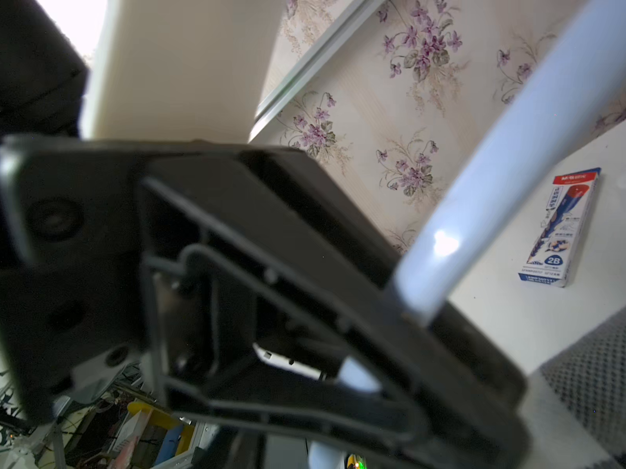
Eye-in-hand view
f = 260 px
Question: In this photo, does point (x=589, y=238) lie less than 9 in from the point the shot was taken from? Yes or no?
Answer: no

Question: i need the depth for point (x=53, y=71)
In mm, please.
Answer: 95 mm

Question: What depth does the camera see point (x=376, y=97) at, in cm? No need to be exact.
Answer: 46 cm

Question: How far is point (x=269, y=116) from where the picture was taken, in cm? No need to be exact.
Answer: 44 cm

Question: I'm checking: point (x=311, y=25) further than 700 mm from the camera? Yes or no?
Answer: no

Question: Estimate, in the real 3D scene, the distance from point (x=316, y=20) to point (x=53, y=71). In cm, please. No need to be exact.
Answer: 41 cm

